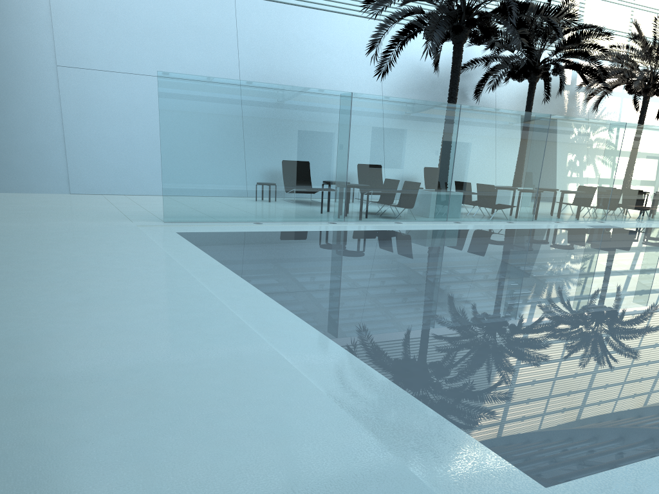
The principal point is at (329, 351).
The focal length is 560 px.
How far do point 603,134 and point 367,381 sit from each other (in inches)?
573

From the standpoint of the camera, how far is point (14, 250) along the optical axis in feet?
24.4

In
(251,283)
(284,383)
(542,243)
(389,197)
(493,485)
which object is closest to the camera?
(493,485)

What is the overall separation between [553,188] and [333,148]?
6597mm

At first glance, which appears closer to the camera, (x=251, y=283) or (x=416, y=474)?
(x=416, y=474)

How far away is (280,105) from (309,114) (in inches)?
24.9

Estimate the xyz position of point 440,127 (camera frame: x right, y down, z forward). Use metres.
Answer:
(2.54, -5.12, 12.83)

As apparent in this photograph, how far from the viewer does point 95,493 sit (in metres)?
2.44

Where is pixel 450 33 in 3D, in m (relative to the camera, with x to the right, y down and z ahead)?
(2.92, -7.67, 13.52)

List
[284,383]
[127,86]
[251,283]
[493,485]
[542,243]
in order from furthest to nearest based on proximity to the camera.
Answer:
[127,86], [542,243], [251,283], [284,383], [493,485]

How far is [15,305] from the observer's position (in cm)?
506

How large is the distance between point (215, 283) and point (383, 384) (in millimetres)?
3157

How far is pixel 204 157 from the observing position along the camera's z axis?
35.4ft

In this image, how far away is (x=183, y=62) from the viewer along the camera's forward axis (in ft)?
53.0

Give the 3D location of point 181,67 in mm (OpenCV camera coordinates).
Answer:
(-4247, -8174, 16133)

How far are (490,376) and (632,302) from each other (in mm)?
3605

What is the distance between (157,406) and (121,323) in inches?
67.9

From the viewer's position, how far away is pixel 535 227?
45.8ft

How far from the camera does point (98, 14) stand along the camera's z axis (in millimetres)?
15053

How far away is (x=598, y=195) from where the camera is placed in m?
15.7

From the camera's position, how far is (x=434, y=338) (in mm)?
4955

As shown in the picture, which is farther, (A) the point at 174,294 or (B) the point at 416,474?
(A) the point at 174,294

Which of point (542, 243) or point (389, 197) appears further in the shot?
point (389, 197)
